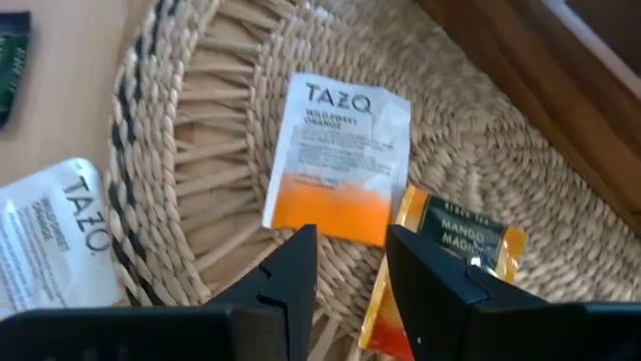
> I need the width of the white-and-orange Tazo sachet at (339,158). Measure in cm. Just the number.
6.5
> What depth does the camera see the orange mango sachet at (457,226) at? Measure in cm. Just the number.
15.5
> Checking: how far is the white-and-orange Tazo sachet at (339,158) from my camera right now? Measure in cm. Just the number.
15.7
